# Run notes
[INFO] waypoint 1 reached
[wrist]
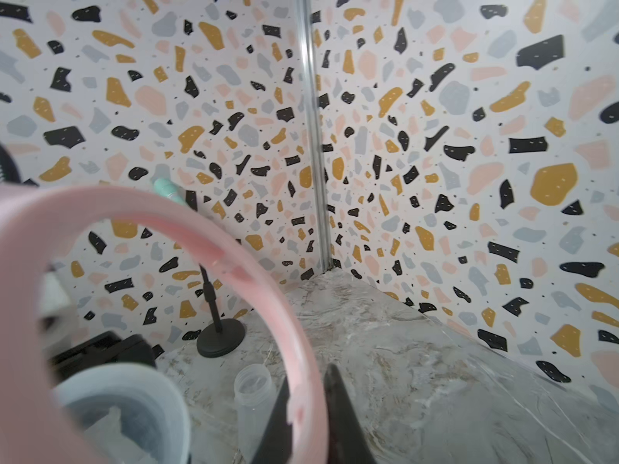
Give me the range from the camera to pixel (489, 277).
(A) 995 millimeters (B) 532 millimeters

B

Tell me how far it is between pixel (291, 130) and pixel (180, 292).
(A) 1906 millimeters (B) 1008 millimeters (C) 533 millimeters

C

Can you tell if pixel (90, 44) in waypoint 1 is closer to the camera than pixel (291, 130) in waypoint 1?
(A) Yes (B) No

A

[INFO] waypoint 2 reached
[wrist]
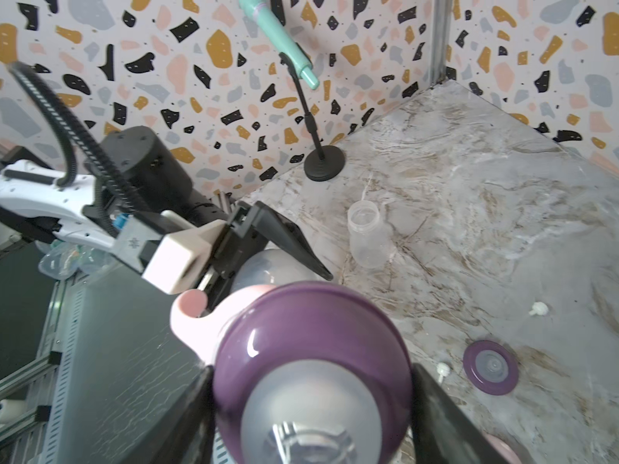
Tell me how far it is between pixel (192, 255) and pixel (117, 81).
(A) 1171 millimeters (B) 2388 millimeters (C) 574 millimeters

C

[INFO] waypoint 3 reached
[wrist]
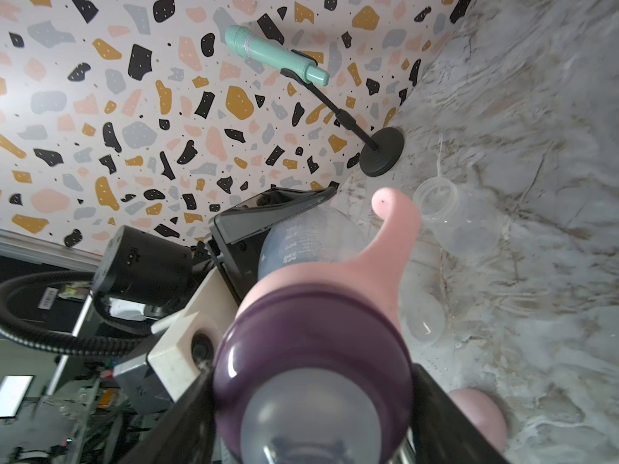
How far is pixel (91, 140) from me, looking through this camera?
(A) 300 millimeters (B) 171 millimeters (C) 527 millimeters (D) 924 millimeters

C

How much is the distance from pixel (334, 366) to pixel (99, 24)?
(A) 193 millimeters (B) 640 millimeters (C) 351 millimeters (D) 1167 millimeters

B

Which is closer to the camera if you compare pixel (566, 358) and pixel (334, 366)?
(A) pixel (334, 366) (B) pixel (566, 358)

A

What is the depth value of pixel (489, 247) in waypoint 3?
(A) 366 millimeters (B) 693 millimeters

A

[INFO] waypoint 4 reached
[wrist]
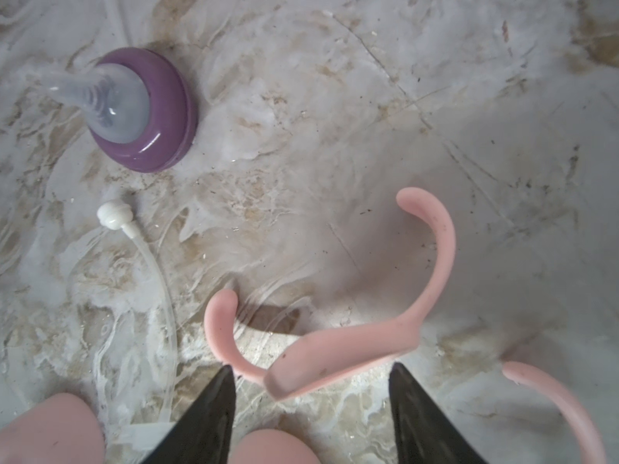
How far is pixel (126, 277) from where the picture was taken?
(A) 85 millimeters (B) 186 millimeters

B

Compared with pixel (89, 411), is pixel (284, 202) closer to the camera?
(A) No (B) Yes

B

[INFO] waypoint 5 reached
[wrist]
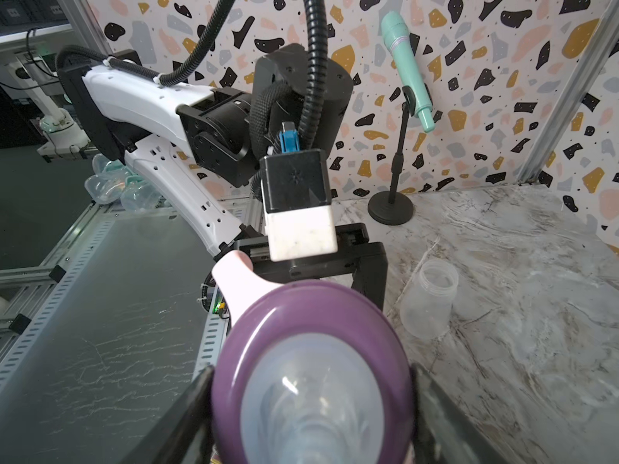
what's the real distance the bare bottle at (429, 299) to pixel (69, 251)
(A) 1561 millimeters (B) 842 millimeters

B

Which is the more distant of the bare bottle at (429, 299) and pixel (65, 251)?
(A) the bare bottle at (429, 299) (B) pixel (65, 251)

B

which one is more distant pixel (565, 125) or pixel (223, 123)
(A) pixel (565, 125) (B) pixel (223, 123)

A

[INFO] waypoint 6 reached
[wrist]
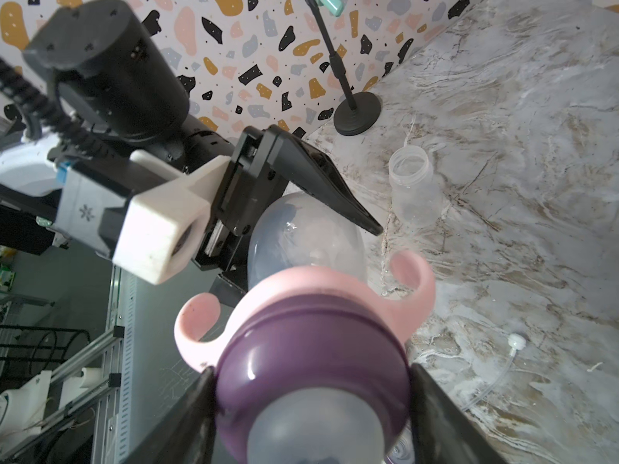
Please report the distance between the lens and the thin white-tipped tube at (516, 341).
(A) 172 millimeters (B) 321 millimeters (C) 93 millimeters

B

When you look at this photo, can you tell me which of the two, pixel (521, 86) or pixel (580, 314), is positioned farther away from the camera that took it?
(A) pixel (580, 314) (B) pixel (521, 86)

B

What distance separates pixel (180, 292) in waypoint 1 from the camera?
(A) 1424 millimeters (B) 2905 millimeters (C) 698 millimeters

C

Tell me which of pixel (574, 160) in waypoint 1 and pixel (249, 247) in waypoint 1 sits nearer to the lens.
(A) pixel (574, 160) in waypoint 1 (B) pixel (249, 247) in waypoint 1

A

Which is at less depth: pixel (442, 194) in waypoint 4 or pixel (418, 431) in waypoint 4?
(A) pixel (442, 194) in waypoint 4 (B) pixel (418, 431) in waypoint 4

B

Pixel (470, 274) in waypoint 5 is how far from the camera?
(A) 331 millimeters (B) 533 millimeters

B

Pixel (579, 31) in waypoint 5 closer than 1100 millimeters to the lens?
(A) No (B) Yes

B

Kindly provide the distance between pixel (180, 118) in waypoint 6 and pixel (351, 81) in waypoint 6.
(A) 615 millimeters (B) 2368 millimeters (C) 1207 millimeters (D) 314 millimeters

A

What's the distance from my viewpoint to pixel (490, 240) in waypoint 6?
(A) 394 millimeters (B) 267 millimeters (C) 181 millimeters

A

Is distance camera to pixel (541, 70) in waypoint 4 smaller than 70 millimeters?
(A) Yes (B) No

B

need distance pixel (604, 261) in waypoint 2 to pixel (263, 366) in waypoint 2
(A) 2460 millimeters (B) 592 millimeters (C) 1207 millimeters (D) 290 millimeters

B

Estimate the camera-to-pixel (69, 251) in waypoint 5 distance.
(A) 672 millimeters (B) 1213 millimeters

A

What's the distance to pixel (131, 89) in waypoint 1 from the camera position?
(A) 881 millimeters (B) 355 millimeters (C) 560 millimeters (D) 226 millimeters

C

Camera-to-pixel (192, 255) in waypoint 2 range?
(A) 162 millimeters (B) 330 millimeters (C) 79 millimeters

A

